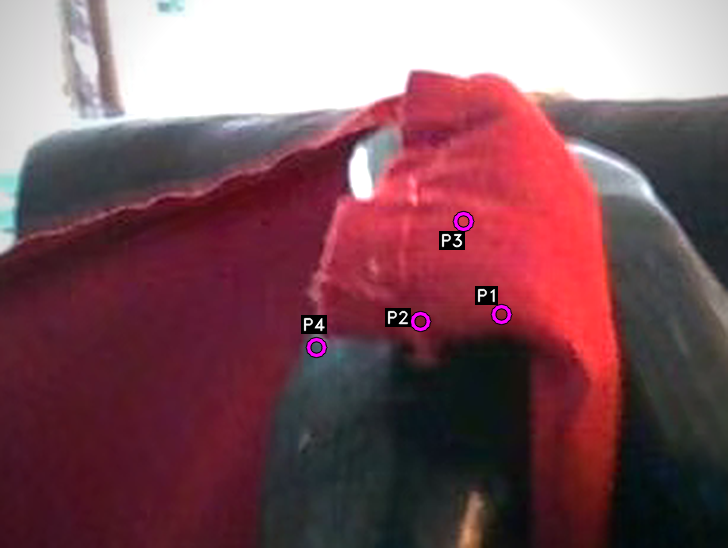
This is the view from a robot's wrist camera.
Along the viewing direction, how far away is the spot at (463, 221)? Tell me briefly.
Seen from the camera, the spot at (463, 221) lies at a depth of 2.4 inches.
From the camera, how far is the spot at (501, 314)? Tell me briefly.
The distance from the camera to the spot at (501, 314) is 2.3 inches.
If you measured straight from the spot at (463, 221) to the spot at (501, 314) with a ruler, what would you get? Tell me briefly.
Between the spot at (463, 221) and the spot at (501, 314), the distance is 0.3 inches.
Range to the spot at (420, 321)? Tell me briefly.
In camera coordinates, the spot at (420, 321) has a depth of 2.3 inches.
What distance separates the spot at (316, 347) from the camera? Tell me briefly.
Seen from the camera, the spot at (316, 347) lies at a depth of 2.5 inches.
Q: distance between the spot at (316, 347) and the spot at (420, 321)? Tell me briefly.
distance from the spot at (316, 347) to the spot at (420, 321) is roughly 0.3 inches
